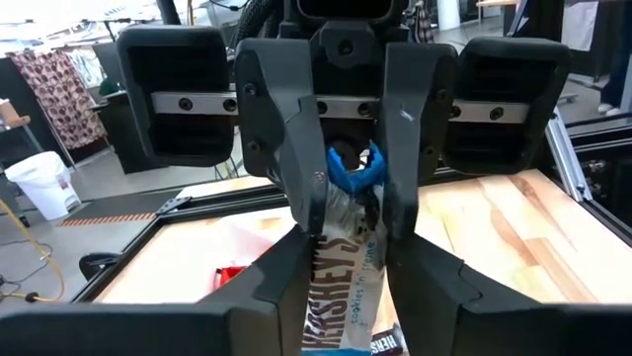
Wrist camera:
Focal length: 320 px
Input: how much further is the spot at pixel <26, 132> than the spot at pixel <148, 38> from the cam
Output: That's about 3409 millimetres.
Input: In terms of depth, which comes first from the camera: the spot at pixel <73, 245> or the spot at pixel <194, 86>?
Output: The spot at pixel <194, 86>, by the look of it.
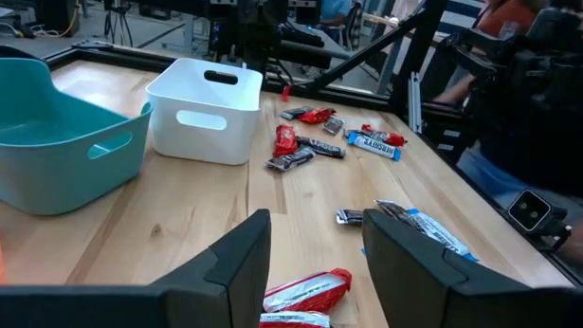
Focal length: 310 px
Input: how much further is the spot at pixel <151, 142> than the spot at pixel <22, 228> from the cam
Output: That's about 156 millimetres.
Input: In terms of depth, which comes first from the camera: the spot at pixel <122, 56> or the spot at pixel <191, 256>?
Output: The spot at pixel <191, 256>, by the look of it.
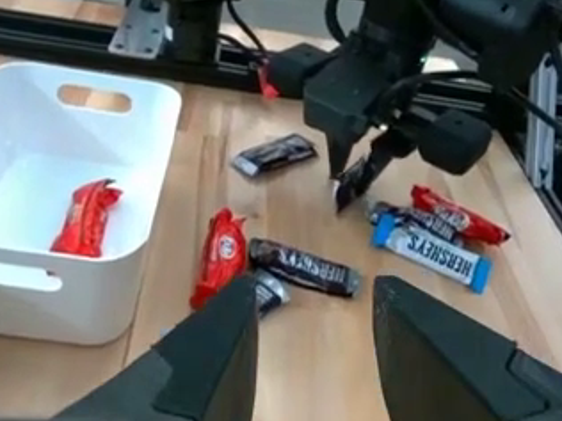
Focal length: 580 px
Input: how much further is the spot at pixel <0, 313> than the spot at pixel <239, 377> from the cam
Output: That's about 236 millimetres.
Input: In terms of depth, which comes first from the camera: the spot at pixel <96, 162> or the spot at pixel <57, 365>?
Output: The spot at pixel <57, 365>, by the look of it.
